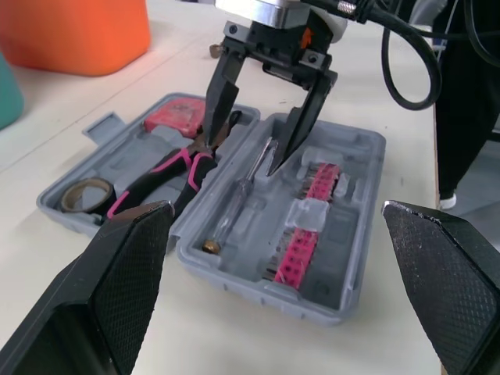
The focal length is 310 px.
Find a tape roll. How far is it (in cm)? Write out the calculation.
Position in the image: (73, 193)
Edge pixels: (63, 193), (116, 197)
Apparent size = √((116 - 63)² + (197 - 193)²) = 53 px
Actual size ≈ 4.3 cm
Depth = focal length × actual size / apparent size = 310 × 4.3 / 53 = 25.2 cm
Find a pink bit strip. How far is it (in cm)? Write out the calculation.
Position in the image: (301, 248)
Edge pixels: (285, 252), (309, 262)
Apparent size = √((309 - 285)² + (262 - 252)²) = 26 px
Actual size ≈ 1.7 cm
Depth = focal length × actual size / apparent size = 310 × 1.7 / 26 = 20.3 cm
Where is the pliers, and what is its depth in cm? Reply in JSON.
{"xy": [195, 159], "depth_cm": 27.4}
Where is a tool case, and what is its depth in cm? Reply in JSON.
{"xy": [276, 210], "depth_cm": 24.3}
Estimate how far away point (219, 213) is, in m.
0.236
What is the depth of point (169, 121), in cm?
32.2
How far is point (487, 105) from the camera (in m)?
0.845
